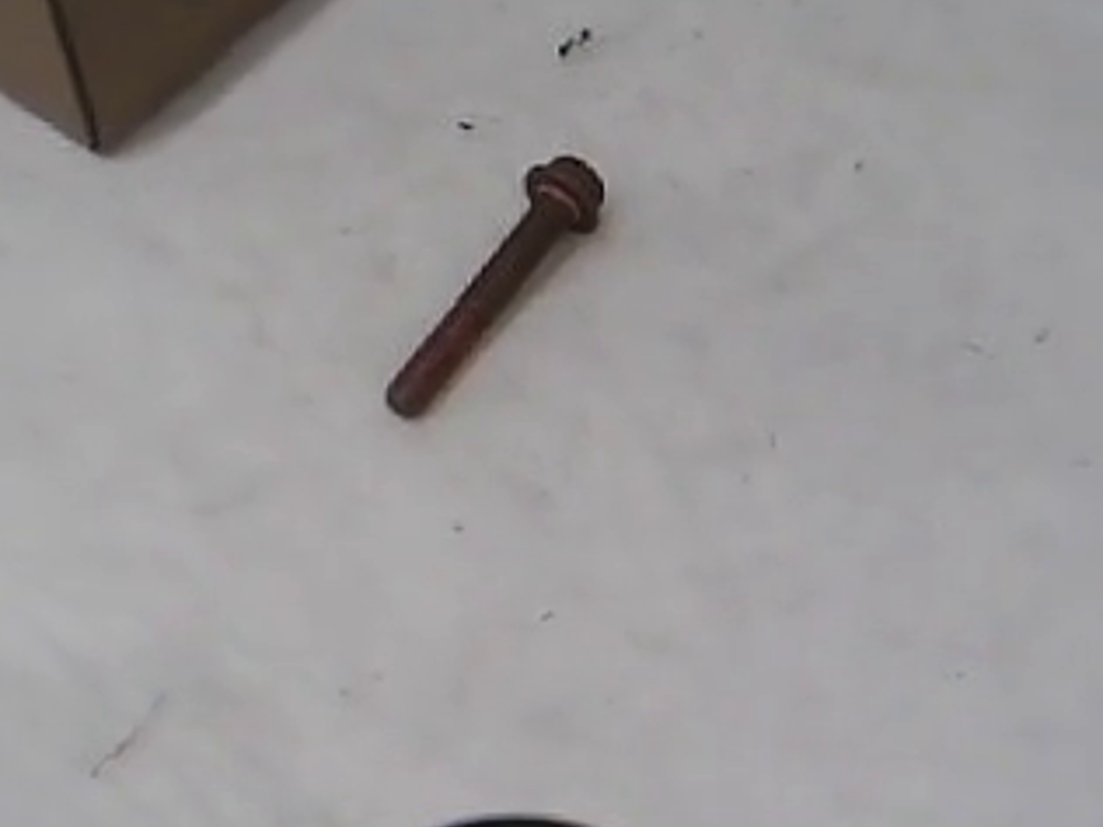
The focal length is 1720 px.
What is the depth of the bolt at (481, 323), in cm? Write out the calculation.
Physical size ≈ 7.2 cm
Opposite edges: (423, 414), (584, 165)
Size in pixels = √((584 − 423)² + (414 − 165)²) = 297 px
Distance = focal length × physical size / size in pixels = 1720 × 7.2 / 297 = 41.7 cm
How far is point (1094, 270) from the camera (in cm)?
41.0
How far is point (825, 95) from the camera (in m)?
0.43
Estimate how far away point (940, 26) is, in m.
0.45
